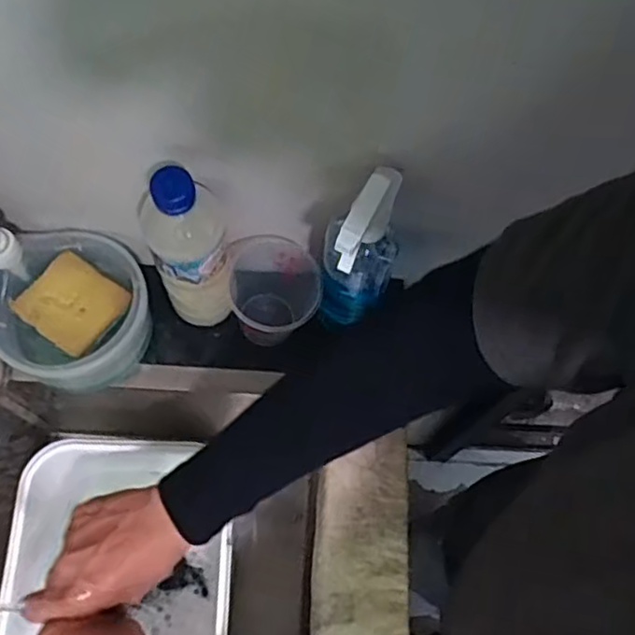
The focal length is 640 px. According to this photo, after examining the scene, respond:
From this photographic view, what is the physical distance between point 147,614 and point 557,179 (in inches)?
22.49

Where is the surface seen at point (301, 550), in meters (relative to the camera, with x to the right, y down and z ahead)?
(-0.020, 0.283, 0.780)

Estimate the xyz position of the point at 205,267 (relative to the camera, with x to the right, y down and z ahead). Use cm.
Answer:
(-9.1, -4.1, 52.7)

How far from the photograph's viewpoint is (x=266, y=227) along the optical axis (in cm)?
59.4

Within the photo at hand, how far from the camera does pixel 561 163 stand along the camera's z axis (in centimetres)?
47.8

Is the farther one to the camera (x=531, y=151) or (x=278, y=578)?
(x=278, y=578)

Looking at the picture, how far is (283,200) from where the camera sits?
0.558m

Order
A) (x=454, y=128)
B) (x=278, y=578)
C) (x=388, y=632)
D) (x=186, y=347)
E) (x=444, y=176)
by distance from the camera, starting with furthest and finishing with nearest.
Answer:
1. (x=278, y=578)
2. (x=186, y=347)
3. (x=388, y=632)
4. (x=444, y=176)
5. (x=454, y=128)

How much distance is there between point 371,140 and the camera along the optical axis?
0.485 meters

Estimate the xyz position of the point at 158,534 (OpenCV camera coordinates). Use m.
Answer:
(-0.123, 0.168, 0.497)

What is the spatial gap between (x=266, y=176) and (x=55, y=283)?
224 millimetres

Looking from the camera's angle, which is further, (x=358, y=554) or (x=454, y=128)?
(x=358, y=554)

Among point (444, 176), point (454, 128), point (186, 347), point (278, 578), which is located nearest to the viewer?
point (454, 128)

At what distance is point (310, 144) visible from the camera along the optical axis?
19.48 inches

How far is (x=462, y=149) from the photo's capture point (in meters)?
0.481

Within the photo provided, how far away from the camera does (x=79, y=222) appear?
1.942 ft

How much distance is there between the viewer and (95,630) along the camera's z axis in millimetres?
463

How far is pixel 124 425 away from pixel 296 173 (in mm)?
428

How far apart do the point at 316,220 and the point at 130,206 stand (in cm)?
16.6

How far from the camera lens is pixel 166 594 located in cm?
67.3

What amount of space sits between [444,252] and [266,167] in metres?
0.213

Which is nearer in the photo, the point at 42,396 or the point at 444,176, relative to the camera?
the point at 444,176

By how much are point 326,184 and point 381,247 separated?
7.1 centimetres
